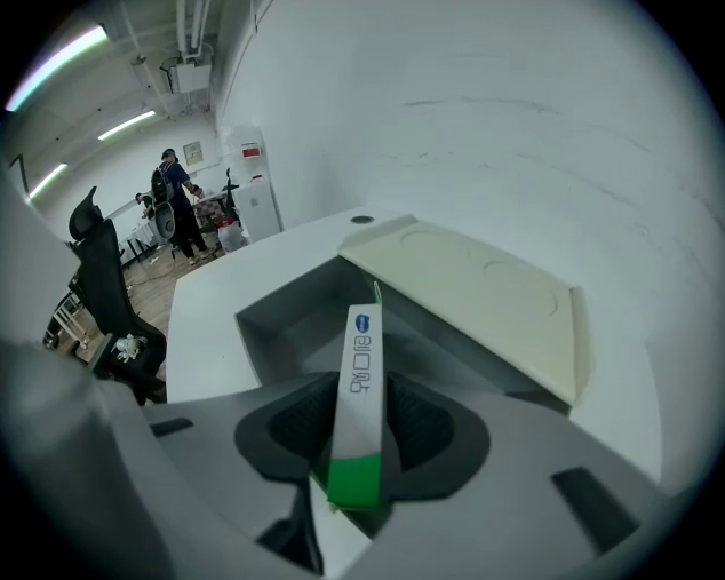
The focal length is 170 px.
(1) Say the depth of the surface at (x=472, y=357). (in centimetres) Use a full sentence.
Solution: The distance from the camera to the surface at (x=472, y=357) is 12.4 cm.
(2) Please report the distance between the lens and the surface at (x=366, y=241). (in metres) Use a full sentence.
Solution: The distance from the camera to the surface at (x=366, y=241) is 0.194 m.
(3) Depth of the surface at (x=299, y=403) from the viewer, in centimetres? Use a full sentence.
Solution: Measured from the camera, the surface at (x=299, y=403) is 6.7 cm away.
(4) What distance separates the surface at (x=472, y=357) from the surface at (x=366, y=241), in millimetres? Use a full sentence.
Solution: The segment joining the surface at (x=472, y=357) and the surface at (x=366, y=241) has a length of 158 mm.
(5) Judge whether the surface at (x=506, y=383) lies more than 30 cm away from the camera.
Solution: No.
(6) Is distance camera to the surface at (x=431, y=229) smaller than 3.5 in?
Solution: No.
